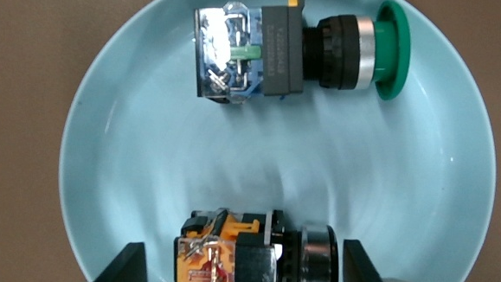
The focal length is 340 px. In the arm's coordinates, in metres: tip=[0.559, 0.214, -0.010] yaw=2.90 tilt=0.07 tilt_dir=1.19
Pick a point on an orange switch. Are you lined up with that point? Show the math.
Orange switch: at (247, 265)
Going straight down, the gripper lands at: (246, 248)
Gap right in the image: about 0.003 m
Gap up in the image: about 0.009 m (as if seen from straight overhead; perspective puts the point's pixel below the landing spot)
Image right, in the arm's axes = (cos(yaw), sin(yaw)) = (cos(2.90), sin(2.90)) = (-0.971, 0.239)
Image up, in the arm's axes = (-sin(yaw), cos(yaw)) = (-0.239, -0.971)
Move = gap right * image right + gap up * image up = 0.003 * (-0.971, 0.239) + 0.009 * (-0.239, -0.971) = (-0.005, -0.008) m
New position = tip + move = (0.559, 0.214) + (-0.005, -0.008) = (0.554, 0.206) m
Distance to move = sqrt((-0.005)^2 + (-0.008)^2) = 0.009 m
Lined up (within 0.02 m)? 0.009 < 0.02, so yes
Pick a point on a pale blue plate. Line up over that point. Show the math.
Pale blue plate: at (118, 118)
Going straight down, the gripper lands at: (246, 248)
Gap right in the image: about -0.056 m
Gap up in the image: about 0.067 m
Image right, in the arm's axes = (cos(yaw), sin(yaw)) = (cos(2.90), sin(2.90)) = (-0.971, 0.239)
Image up, in the arm's axes = (-sin(yaw), cos(yaw)) = (-0.239, -0.971)
Move = gap right * image right + gap up * image up = -0.056 * (-0.971, 0.239) + 0.067 * (-0.239, -0.971) = (0.038, -0.078) m
New position = tip + move = (0.559, 0.214) + (0.038, -0.078) = (0.597, 0.136) m
Distance to move = sqrt(0.038^2 + (-0.078)^2) = 0.087 m
Lined up before moving (within 0.02 m)? 0.087 >= 0.02, so no
